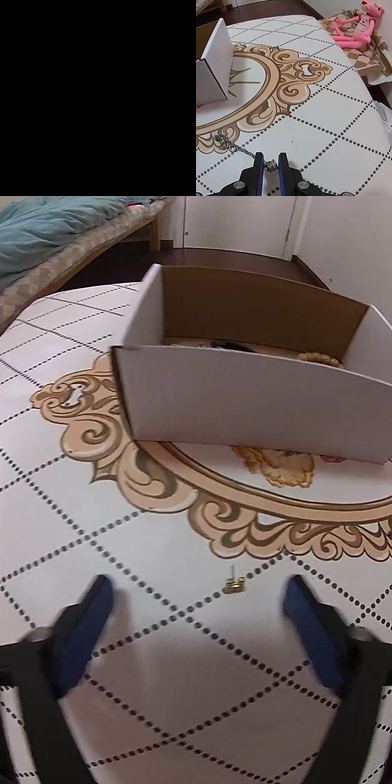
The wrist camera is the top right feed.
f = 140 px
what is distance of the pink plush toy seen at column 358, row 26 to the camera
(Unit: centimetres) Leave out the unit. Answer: 61.3
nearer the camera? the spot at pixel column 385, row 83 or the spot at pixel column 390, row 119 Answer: spot at pixel column 390, row 119
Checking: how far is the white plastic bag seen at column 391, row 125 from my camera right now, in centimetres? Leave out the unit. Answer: 46.1
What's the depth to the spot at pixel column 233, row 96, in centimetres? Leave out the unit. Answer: 18.1
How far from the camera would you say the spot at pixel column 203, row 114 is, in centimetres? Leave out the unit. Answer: 16.5
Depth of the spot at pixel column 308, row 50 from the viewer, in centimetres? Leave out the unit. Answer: 24.2
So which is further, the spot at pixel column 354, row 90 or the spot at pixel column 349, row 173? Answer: spot at pixel column 354, row 90
